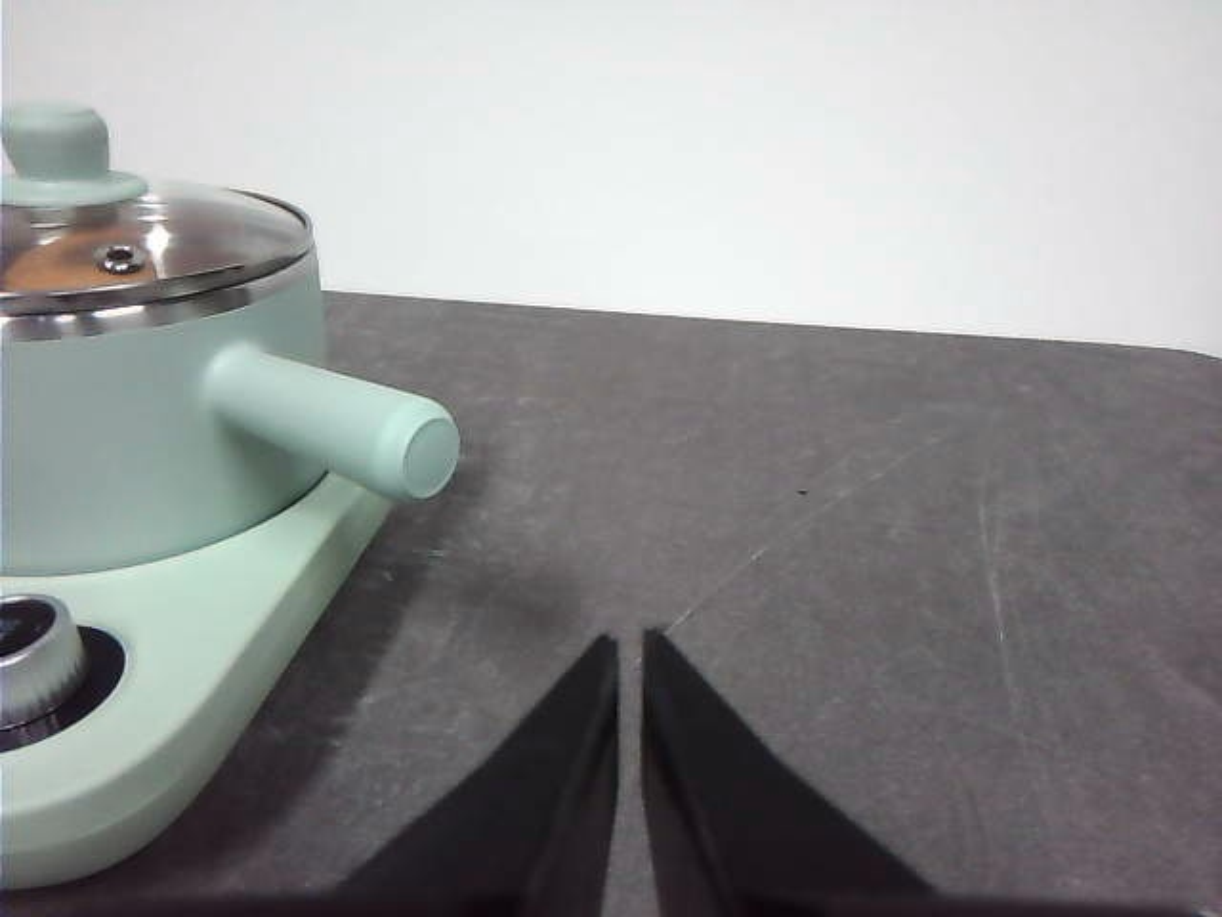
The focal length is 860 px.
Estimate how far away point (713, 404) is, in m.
0.570
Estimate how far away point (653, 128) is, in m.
0.666
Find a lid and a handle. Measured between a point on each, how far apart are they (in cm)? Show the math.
Lid: at (96, 237), depth ≈ 27.1 cm
Handle: at (384, 438), depth ≈ 24.1 cm
Offset across the image ≈ 11.7 cm
Depth offset = 27.1 - 24.1 = 3.0 cm
Straight-line distance = √(offset across the image² + depth offset²) = √(11.7² + 3.0²) = 12.1 cm
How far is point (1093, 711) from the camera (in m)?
0.327
